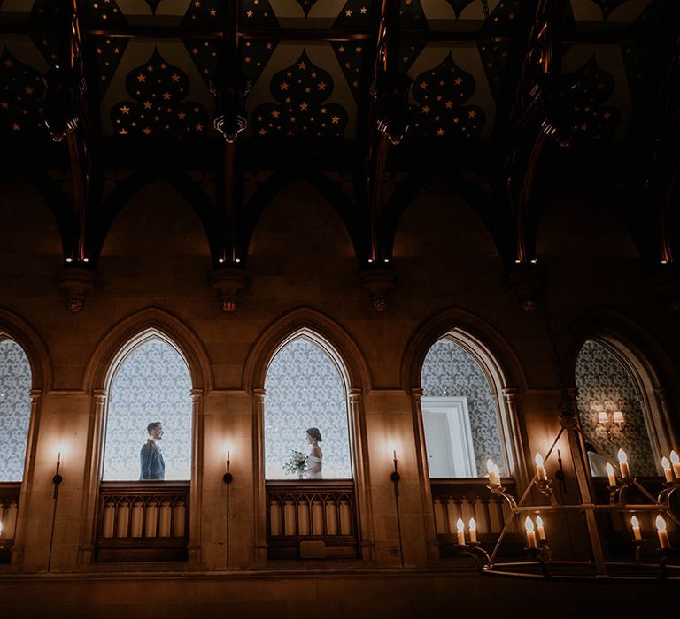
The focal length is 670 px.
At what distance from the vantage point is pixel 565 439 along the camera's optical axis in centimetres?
986

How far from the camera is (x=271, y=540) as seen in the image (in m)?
9.15

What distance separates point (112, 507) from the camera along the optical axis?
9.20 meters

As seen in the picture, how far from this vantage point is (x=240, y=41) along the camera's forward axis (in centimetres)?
970

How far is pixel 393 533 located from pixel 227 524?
227cm

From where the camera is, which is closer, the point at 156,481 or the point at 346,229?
the point at 156,481

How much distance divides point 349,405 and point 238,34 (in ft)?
18.0

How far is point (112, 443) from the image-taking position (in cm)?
1012

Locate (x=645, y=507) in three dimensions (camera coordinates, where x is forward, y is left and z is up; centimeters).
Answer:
(446, -205, -133)

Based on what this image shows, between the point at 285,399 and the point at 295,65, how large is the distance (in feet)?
17.1

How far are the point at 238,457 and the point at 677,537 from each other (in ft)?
20.7

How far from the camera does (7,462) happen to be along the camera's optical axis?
387 inches

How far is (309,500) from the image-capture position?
30.9 ft

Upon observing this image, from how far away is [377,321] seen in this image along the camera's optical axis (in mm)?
10414

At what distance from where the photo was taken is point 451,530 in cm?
940

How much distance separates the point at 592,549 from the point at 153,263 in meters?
8.01

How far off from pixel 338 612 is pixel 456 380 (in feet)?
14.6

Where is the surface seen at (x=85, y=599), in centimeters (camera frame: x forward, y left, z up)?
(846, 324, -369)

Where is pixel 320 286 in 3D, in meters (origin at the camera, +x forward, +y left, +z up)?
(10.60, 0.32, 0.36)
